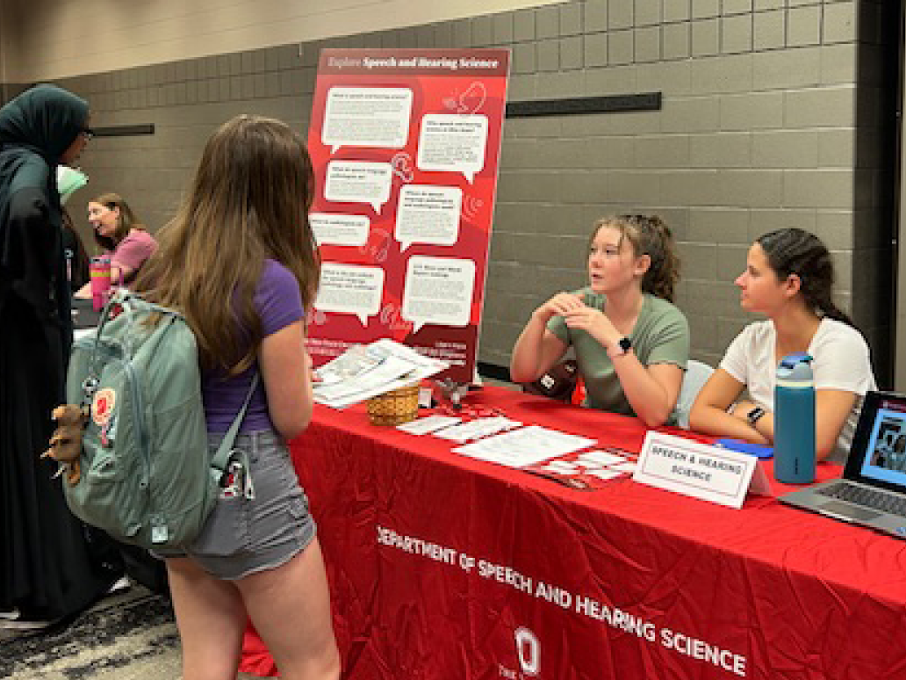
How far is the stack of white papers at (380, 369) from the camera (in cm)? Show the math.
Edge pixels: (314, 402), (440, 359)
Actual size ≈ 32.4 cm
Size in the image = sqrt((440 - 314)^2 + (402 - 359)^2) = 133 px
Focal length ≈ 1120 px
Distance from the camera = focal length * actual size / size in the image = 1120 * 32.4 / 133 = 272.8 cm
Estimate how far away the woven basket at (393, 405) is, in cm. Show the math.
Edge pixels: (368, 416), (419, 399)
Actual size ≈ 13.0 cm
Size in the image = sqrt((419 - 368)^2 + (416 - 399)^2) = 54 px
Distance from the camera = focal length * actual size / size in the image = 1120 * 13.0 / 54 = 269.6 cm
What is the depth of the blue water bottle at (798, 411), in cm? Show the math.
Edge pixels: (795, 354), (794, 484)
Actual size ≈ 24.6 cm
Size in the image = sqrt((795 - 794)^2 + (484 - 354)^2) = 130 px
Distance from the camera = focal length * actual size / size in the image = 1120 * 24.6 / 130 = 211.9 cm
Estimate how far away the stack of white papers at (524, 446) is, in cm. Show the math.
Edge pixels: (454, 450), (595, 441)
Actual size ≈ 31.2 cm
Size in the image = sqrt((595 - 454)^2 + (450 - 441)^2) = 141 px
Distance from the camera = focal length * actual size / size in the image = 1120 * 31.2 / 141 = 247.8 cm
